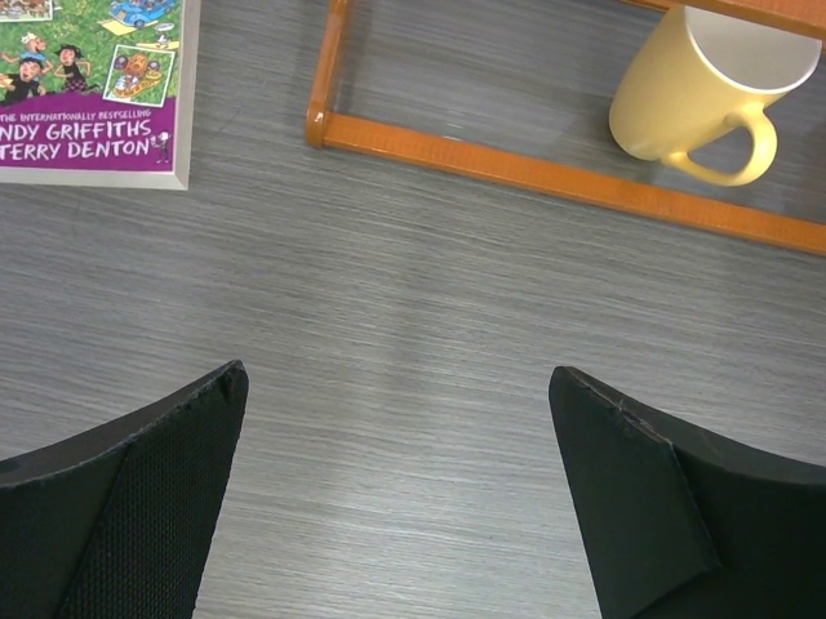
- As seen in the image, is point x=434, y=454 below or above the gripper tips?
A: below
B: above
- A
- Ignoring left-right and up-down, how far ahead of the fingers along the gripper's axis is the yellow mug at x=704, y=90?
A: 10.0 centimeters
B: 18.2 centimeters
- B
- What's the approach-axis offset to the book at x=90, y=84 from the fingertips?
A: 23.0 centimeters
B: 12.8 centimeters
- A
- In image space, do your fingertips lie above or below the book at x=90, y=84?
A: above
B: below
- B
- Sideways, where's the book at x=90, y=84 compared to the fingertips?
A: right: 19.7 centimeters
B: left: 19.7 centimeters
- B
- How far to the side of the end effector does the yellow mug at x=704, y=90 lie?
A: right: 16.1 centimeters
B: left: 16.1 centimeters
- A
